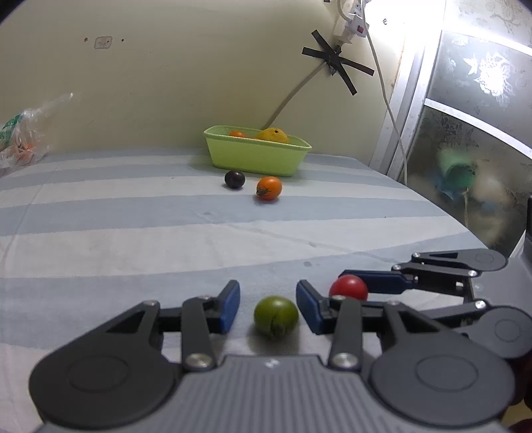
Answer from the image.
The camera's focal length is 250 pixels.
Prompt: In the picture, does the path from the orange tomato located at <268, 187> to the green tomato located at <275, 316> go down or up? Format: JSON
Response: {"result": "down"}

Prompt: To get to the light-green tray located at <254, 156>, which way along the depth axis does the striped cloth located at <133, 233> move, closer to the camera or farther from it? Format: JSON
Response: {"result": "farther"}

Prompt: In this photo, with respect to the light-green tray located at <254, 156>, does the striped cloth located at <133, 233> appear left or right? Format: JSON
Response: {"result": "left"}

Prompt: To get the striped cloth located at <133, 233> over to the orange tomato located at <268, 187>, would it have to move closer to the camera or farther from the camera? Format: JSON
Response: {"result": "farther"}

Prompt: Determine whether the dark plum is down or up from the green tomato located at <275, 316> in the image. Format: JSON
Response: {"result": "up"}

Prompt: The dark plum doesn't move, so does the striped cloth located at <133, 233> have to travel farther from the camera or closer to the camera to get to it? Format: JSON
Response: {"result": "farther"}

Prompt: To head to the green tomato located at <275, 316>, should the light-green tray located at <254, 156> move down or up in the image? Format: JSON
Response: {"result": "down"}

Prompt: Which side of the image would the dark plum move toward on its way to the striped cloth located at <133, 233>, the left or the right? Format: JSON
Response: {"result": "left"}

